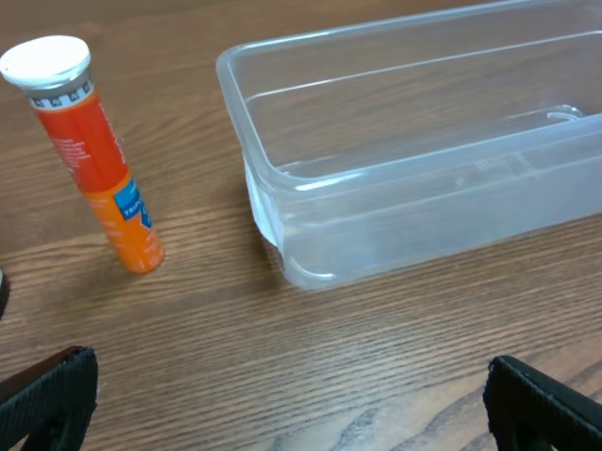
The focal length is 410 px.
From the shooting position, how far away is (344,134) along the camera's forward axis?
315 millimetres

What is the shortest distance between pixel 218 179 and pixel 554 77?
0.279 meters

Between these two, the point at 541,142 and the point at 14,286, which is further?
the point at 14,286

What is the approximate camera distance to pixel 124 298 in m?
0.246

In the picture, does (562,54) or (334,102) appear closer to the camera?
(334,102)

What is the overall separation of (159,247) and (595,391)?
25.5 cm

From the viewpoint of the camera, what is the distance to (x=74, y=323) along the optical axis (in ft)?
0.769

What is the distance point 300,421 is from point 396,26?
0.234m

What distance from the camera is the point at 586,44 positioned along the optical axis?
1.021 ft

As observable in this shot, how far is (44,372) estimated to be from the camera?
0.075 m

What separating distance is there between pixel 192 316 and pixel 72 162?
107 mm

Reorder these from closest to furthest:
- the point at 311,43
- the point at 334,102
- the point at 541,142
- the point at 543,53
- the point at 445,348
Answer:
the point at 541,142 < the point at 445,348 < the point at 311,43 < the point at 334,102 < the point at 543,53

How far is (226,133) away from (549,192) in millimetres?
246

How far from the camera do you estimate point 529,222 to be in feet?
0.868

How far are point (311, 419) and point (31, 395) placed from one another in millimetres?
155

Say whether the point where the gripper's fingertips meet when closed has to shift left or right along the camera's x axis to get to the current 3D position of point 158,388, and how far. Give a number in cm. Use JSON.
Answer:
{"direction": "left", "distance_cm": 7.1}

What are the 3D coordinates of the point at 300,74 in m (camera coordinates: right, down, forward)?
(-0.001, -0.096, 0.260)

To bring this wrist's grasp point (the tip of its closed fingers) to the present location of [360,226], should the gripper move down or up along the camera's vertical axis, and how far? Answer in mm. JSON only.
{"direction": "up", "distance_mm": 34}

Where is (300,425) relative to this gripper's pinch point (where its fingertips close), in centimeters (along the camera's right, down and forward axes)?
(0.3, 6.4, 10.4)

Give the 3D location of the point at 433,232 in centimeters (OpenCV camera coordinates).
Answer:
(7.6, 0.4, 23.6)

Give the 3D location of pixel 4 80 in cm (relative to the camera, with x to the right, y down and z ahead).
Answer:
(-31.3, -15.3, 41.7)

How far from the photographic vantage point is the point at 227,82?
0.213m

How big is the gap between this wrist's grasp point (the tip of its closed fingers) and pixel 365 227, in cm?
12.5

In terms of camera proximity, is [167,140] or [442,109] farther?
[167,140]

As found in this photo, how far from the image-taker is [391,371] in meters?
0.217

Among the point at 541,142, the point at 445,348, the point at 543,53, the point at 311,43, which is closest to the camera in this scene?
the point at 541,142

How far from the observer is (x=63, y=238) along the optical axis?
276 mm
